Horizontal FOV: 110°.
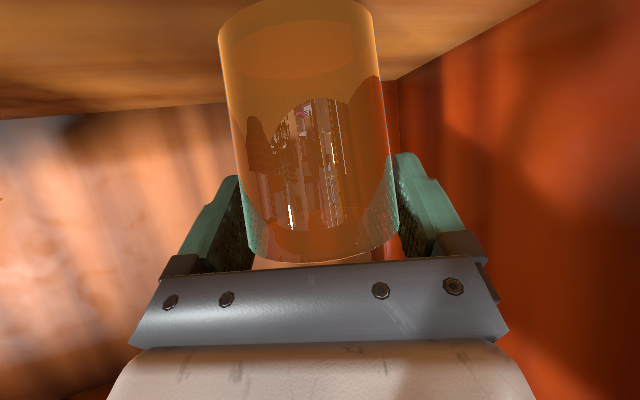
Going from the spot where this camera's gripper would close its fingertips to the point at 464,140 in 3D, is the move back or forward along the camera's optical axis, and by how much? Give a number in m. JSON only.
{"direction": "forward", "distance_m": 0.020}

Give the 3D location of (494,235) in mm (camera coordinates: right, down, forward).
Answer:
(110, 22, 143)

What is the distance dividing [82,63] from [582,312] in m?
0.256

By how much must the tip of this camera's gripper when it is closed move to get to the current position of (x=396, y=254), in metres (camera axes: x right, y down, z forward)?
(0.082, 0.064, 0.112)

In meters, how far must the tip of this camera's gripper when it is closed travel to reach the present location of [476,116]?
0.107

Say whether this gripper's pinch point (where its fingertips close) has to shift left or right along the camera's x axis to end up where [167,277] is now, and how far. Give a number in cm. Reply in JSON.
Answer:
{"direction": "left", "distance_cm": 5.0}

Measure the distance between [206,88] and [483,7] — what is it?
16.1 cm

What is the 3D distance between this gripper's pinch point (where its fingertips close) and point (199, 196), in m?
0.139

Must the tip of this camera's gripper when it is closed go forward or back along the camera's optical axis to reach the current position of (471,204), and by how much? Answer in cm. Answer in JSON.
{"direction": "forward", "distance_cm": 2.4}

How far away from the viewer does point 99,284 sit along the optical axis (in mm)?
204

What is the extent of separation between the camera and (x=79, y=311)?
0.670ft

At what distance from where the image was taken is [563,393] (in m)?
0.122

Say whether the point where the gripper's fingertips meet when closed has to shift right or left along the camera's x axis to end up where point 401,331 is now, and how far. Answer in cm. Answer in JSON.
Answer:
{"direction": "right", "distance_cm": 1.9}

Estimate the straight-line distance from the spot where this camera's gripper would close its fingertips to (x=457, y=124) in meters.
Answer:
0.106

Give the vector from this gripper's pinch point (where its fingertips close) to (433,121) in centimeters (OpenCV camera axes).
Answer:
(8.7, -5.5, 4.3)

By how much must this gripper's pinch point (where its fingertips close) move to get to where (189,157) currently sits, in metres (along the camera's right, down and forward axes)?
(-0.117, -0.033, 0.073)

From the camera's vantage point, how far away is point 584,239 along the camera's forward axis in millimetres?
102

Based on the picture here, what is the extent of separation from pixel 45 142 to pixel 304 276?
0.245m

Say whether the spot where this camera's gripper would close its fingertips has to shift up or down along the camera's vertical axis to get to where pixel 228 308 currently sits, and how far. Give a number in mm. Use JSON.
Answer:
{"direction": "down", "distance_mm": 36}

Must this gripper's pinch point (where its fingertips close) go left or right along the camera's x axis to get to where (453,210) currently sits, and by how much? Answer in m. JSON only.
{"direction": "right", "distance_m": 0.048}
